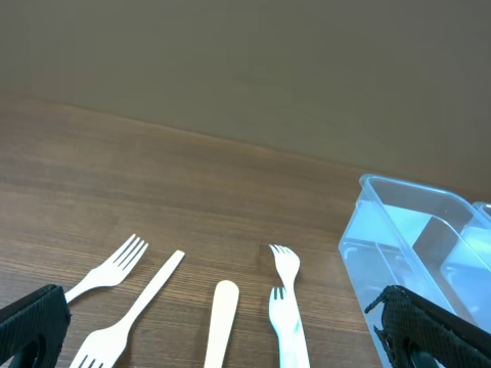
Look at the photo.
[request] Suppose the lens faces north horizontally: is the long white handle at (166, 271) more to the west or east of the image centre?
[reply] west
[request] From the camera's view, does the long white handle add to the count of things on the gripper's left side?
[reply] yes
